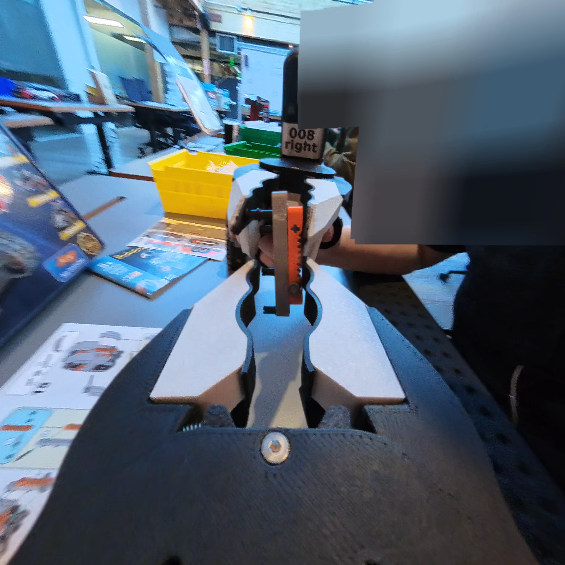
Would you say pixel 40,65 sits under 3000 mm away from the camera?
No

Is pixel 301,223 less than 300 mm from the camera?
Yes

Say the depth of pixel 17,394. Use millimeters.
Its depth is about 201 mm.

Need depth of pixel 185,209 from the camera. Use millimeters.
I'd say 539 mm.

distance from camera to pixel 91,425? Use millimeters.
Looks like 58 mm.

